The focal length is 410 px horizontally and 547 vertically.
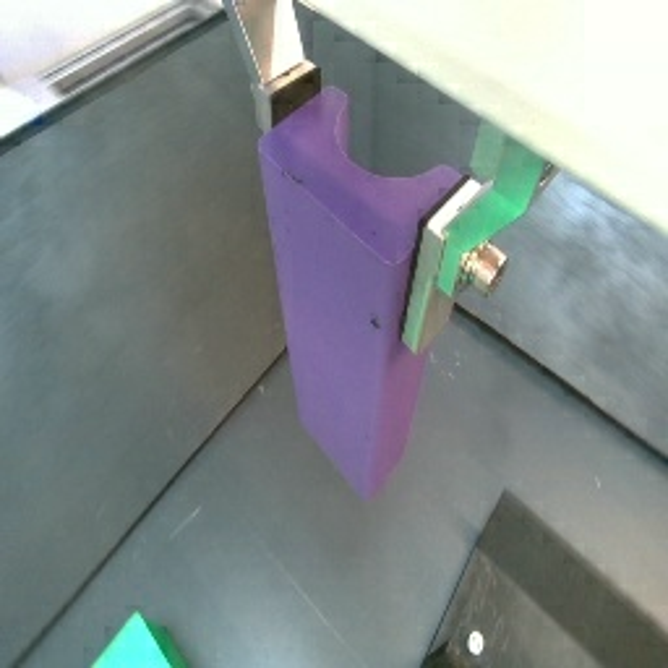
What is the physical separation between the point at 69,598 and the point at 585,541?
386mm

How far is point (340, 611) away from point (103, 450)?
0.195 meters

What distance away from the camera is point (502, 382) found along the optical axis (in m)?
0.377

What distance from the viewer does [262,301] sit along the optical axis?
37.2 cm

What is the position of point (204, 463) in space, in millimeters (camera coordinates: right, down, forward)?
(-102, 80, 343)

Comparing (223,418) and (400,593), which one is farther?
(223,418)

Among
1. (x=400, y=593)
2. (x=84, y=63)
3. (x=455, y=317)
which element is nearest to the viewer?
(x=400, y=593)

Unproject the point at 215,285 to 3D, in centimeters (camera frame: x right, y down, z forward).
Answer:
(-9.4, -3.2, 34.7)

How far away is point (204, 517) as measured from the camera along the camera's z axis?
322 mm

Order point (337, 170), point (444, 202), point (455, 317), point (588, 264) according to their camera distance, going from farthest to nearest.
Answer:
point (455, 317) > point (588, 264) > point (337, 170) > point (444, 202)

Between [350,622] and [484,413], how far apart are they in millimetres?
175

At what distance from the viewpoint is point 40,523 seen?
0.911 ft

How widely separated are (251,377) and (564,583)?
0.267 metres

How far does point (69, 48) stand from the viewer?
66.0 centimetres

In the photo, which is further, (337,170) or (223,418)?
(223,418)

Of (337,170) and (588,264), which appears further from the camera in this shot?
(588,264)

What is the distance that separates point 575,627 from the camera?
27.5 cm

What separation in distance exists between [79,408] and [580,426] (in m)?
0.406

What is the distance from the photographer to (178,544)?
313mm

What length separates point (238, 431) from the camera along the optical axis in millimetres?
356

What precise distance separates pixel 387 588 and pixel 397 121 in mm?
341

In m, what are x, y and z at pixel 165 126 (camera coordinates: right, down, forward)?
(-0.127, -0.125, 0.322)

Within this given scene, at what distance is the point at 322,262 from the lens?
14.8cm
